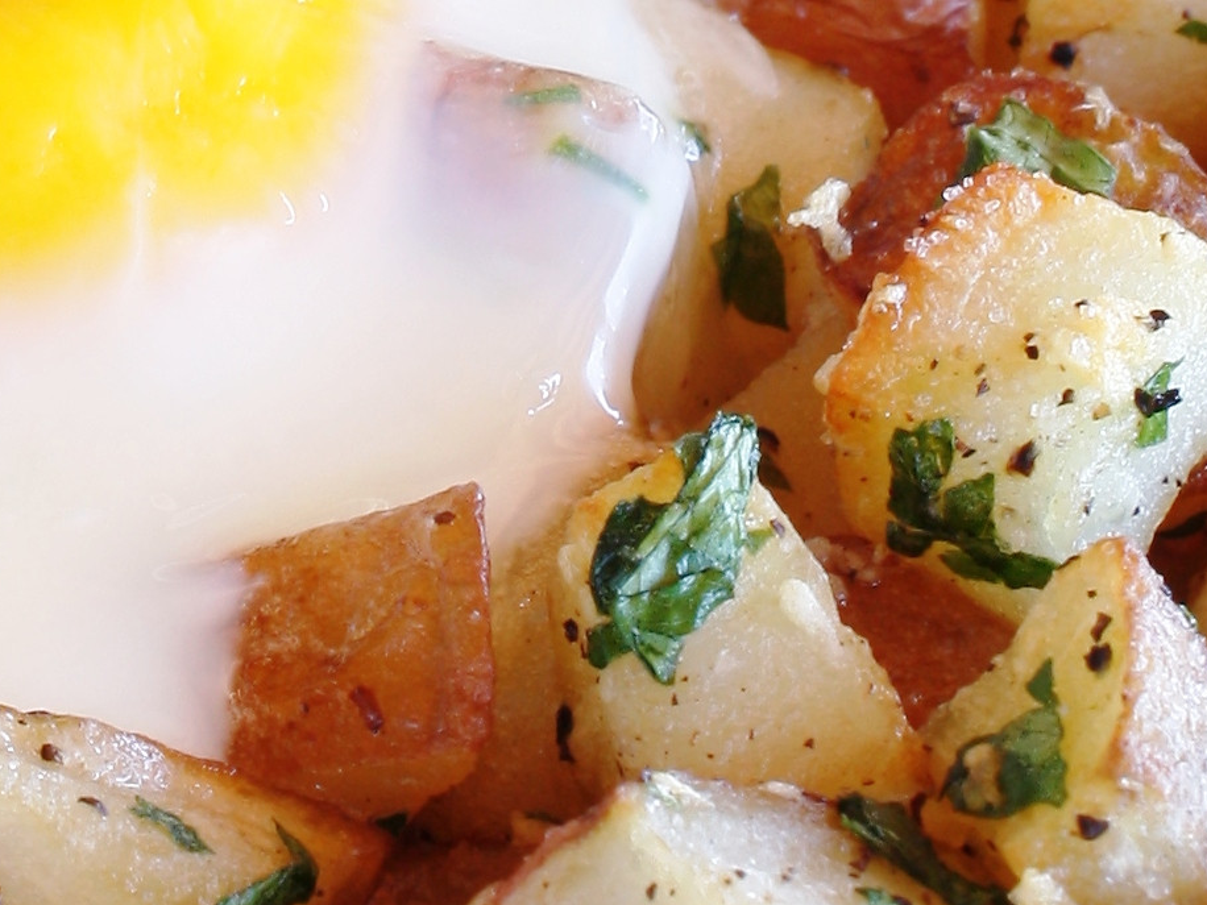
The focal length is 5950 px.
how big is the chopped parsley at <677, 549> lengthwise
13 millimetres
The chopped parsley at <677, 549> — depth?
[A] 167 millimetres
[B] 259 millimetres
B
